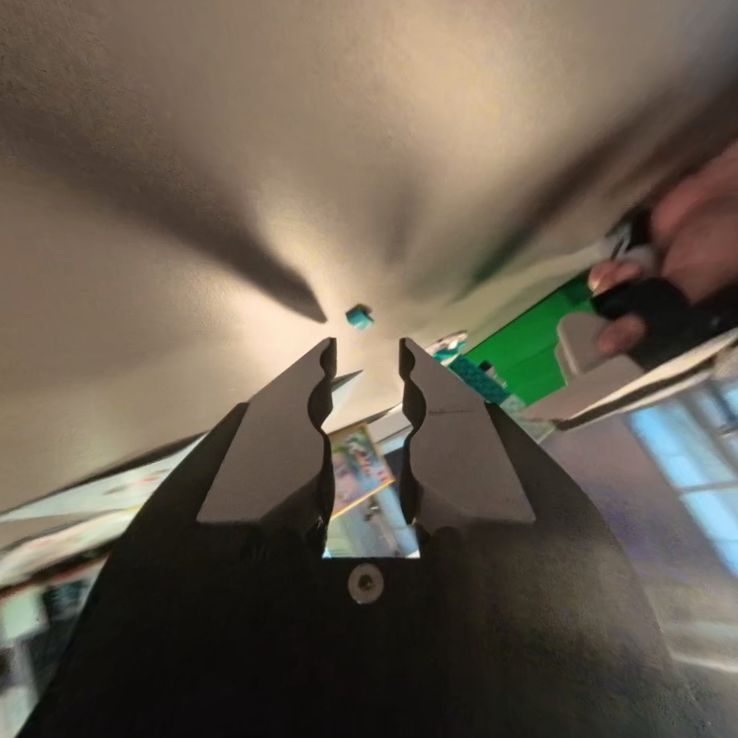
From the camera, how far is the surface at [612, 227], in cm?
About 21.7cm.

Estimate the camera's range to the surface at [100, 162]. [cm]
Estimated at 5.1cm.

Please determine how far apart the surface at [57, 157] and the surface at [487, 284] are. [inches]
~8.0in

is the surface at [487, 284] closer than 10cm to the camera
No.

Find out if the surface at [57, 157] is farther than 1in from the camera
Yes.

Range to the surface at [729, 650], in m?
Its depth is about 1.833m.

